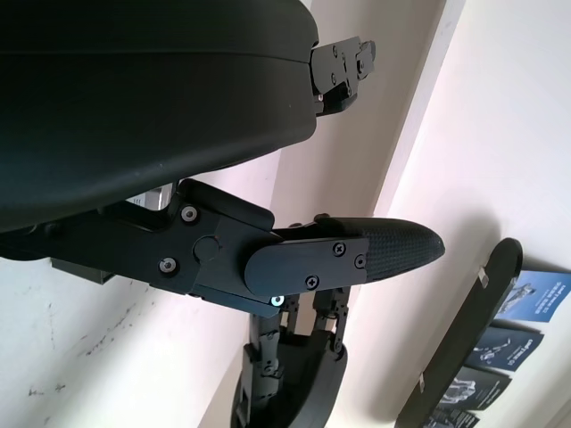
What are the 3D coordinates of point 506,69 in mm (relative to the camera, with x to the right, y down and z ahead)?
(320, -204, 498)

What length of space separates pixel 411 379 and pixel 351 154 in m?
0.505

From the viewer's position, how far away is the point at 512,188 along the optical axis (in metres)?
0.557

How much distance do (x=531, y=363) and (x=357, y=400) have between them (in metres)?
0.362

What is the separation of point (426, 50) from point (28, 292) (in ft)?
1.720

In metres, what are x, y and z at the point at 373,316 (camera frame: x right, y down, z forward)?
(0.179, 0.208, 0.695)

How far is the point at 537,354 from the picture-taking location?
0.658 meters

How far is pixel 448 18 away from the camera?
0.456m

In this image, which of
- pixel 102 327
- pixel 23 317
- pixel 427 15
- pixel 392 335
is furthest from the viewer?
pixel 392 335

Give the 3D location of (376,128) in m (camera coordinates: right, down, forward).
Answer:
(0.149, -0.133, 0.563)

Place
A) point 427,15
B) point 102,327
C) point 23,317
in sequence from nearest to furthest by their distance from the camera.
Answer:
point 23,317, point 102,327, point 427,15

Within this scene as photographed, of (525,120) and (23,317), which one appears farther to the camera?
(525,120)

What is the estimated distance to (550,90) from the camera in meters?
0.499

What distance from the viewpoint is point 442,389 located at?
64.7cm

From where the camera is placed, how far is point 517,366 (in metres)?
0.641

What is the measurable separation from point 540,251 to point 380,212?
0.284 meters

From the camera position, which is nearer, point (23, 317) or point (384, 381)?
point (23, 317)

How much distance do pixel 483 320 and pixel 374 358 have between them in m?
0.249

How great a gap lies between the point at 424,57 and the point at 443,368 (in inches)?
21.39

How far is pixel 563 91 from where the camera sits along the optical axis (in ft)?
1.629

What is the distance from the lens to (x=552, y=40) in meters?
0.476

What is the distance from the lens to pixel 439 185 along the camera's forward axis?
575 millimetres

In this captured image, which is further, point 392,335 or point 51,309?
point 392,335
